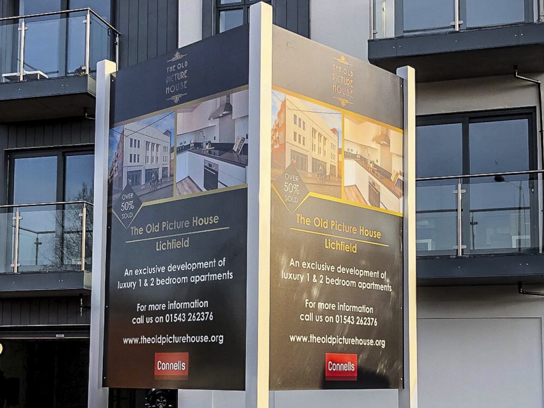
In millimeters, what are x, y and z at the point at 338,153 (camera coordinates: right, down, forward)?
(356, -271, 4607)

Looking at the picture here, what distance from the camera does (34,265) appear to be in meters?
13.5

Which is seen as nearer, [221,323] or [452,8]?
[221,323]

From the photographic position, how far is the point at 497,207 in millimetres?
11556

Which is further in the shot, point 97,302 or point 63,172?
point 63,172

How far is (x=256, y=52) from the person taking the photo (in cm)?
424

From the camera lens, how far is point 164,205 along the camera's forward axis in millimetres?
4601

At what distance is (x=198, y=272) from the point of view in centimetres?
437

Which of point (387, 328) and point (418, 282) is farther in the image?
point (418, 282)

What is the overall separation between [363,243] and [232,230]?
2.80 ft

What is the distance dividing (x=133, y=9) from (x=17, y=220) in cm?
407

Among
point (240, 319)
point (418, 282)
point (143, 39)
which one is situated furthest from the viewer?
point (143, 39)

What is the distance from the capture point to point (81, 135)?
1453 centimetres

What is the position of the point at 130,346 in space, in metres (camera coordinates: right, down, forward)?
(-0.78, 0.78, 4.69)

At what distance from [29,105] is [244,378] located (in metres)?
10.9

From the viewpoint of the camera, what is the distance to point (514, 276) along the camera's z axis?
11.3 metres

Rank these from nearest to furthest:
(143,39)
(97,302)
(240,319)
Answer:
1. (240,319)
2. (97,302)
3. (143,39)

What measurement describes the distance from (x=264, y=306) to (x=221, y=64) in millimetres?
1283

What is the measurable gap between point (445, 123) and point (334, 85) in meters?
8.42

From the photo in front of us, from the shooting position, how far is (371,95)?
4.87 meters

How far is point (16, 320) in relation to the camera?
14.4 meters

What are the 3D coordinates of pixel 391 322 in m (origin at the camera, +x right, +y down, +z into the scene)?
(0.67, 0.67, 4.83)

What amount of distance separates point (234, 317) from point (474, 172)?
352 inches
